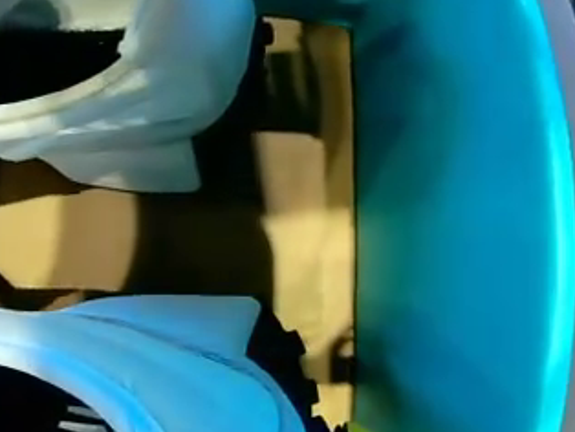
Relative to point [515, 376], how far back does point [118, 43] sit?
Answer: 74 millimetres
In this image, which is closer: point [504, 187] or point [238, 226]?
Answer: point [504, 187]
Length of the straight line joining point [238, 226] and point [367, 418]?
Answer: 118 millimetres
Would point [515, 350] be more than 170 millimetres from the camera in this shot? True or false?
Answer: false
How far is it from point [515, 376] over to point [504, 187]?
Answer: 47 millimetres
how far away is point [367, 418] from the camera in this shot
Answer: 173 millimetres
